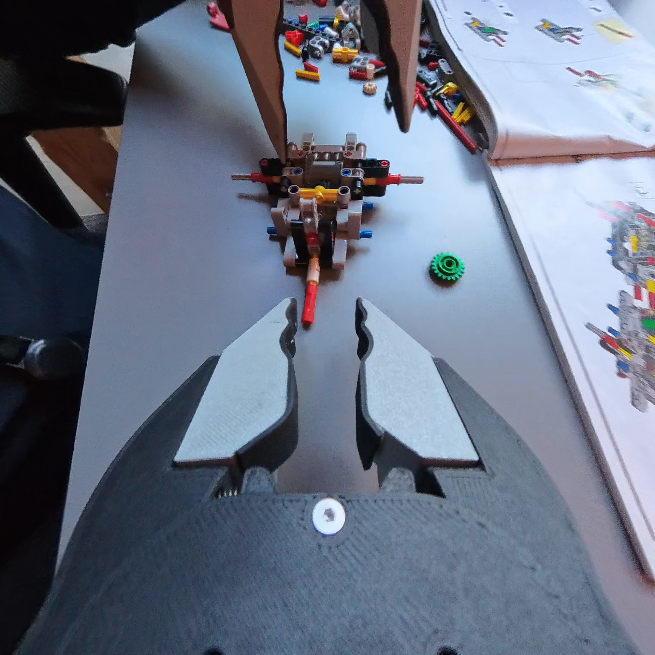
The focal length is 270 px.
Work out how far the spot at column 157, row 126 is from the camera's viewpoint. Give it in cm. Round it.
24 centimeters

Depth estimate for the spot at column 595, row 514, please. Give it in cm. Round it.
13 centimeters

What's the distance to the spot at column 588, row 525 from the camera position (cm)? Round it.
13 centimeters

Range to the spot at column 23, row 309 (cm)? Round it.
18 centimeters

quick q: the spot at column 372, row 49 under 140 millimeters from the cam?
No

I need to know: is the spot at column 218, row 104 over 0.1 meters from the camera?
Yes

